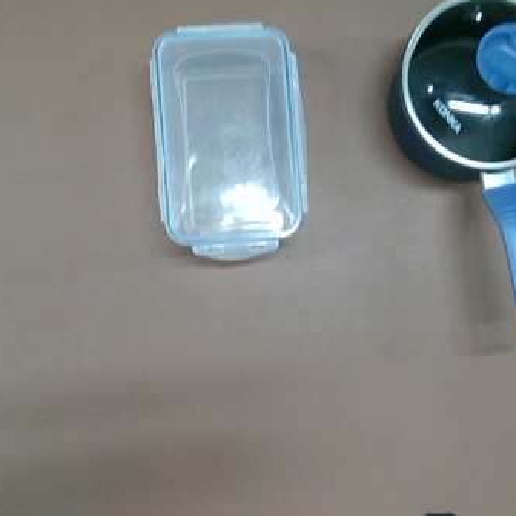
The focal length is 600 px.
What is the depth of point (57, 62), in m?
0.618
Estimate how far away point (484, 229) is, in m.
0.643
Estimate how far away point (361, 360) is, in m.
0.642
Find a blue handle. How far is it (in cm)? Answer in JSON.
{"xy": [510, 59], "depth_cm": 54.1}
